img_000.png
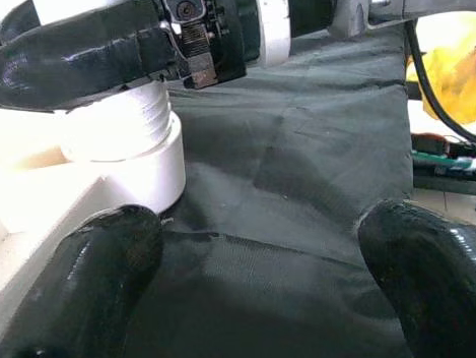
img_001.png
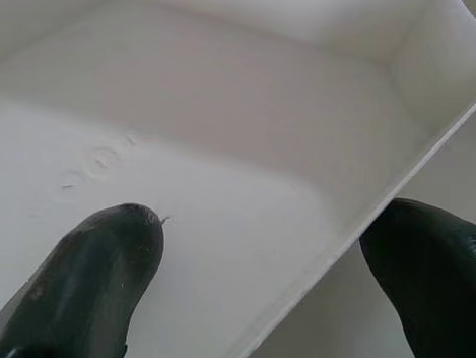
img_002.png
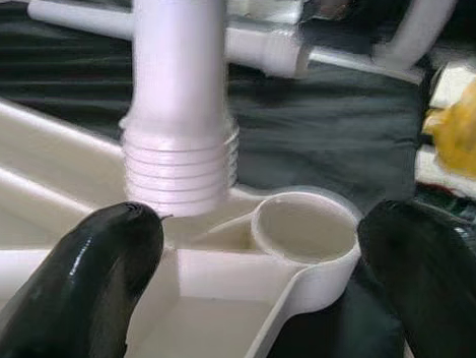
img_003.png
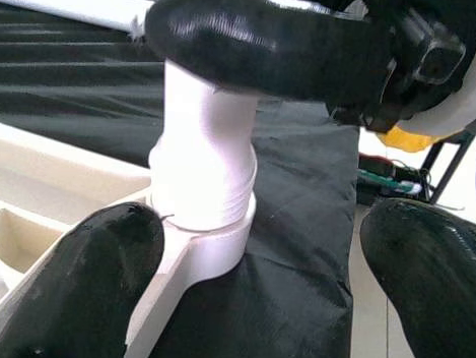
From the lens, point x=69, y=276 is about 6.4 centimetres away.
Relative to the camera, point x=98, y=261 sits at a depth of 7.1 centimetres.
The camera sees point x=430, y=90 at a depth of 12.3 centimetres.
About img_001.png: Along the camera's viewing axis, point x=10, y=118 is 14.5 centimetres out.
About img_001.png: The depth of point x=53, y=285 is 6.2 centimetres.
